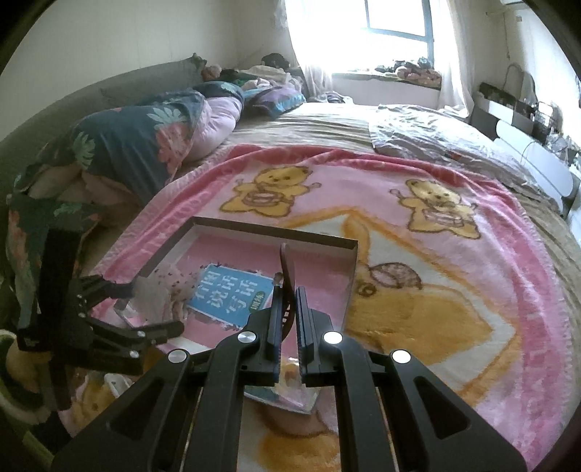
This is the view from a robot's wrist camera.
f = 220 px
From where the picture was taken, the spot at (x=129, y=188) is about 445 millimeters away.
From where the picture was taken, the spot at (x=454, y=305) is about 233 millimeters away.
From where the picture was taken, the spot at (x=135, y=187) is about 446 millimeters away.
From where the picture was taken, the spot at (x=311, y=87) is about 2074 millimeters away.
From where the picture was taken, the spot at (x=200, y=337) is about 249 millimeters away.
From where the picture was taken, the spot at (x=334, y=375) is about 61 millimeters away.
